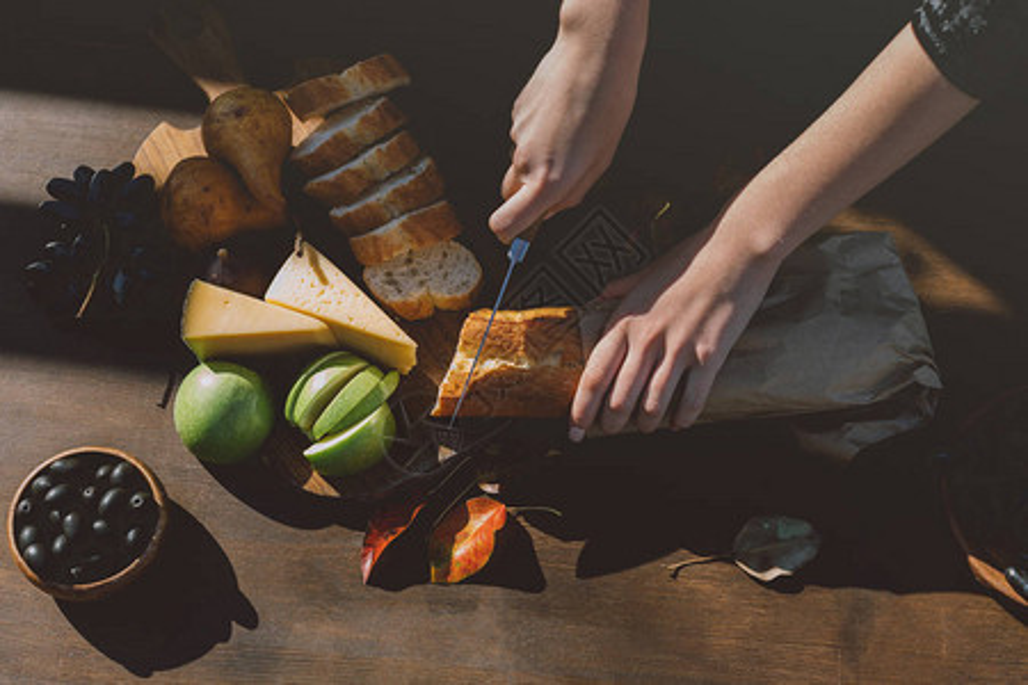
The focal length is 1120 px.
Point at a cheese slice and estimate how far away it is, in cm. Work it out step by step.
Pixel: (245, 325)
Edge pixels: (183, 316), (334, 339)
Span in the image = √((334 - 183)² + (339 - 316)²) = 153 px
Actual span ≈ 10.7 cm
Depth = focal length · actual span / span in the image = 1120 · 10.7 / 153 = 78.3 cm
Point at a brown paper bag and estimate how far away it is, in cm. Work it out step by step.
Pixel: (828, 348)
Edge pixels: (585, 348), (928, 339)
Span in the image = √((928 - 585)² + (348 - 339)²) = 343 px
Actual span ≈ 23.5 cm
Depth = focal length · actual span / span in the image = 1120 · 23.5 / 343 = 76.7 cm
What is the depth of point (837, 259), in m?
0.777
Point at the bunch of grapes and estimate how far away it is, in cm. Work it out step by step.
Pixel: (106, 250)
Edge pixels: (92, 170), (115, 320)
Span in the image = √((115 - 92)² + (320 - 170)²) = 152 px
Actual span ≈ 11.2 cm
Depth = focal length · actual span / span in the image = 1120 · 11.2 / 152 = 82.5 cm
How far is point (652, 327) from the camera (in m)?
0.732
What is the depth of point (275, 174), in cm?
81.8
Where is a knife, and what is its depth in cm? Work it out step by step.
Pixel: (512, 263)
Edge pixels: (451, 425), (535, 224)
Span in the image = √((535 - 451)² + (425 - 224)²) = 218 px
Actual span ≈ 14.7 cm
Depth = focal length · actual span / span in the image = 1120 · 14.7 / 218 = 75.5 cm
